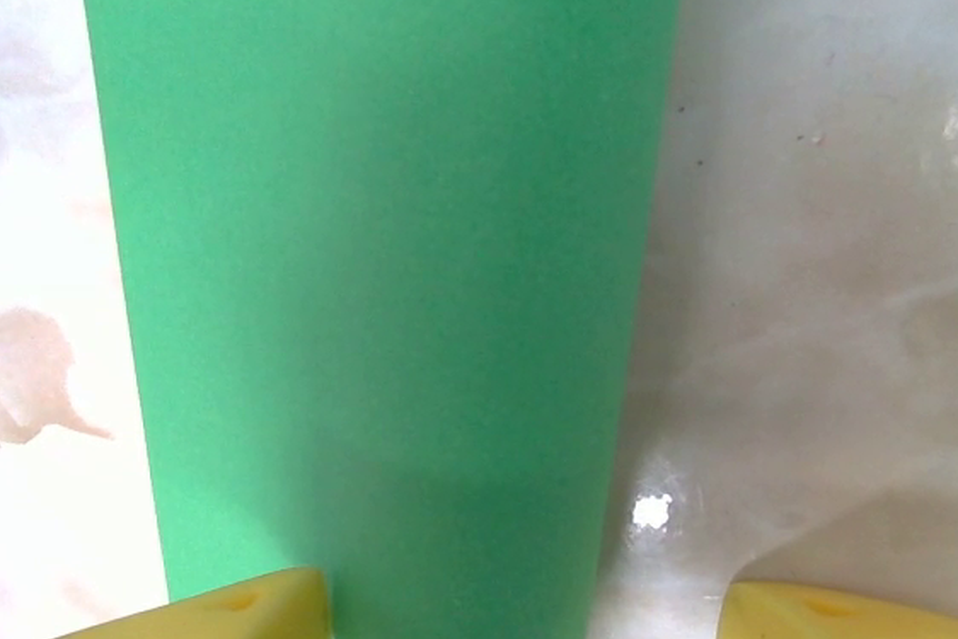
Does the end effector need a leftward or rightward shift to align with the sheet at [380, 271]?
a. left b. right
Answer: a
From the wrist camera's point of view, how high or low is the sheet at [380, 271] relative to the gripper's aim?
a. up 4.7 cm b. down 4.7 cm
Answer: a
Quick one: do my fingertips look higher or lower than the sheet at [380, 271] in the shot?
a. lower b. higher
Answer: a
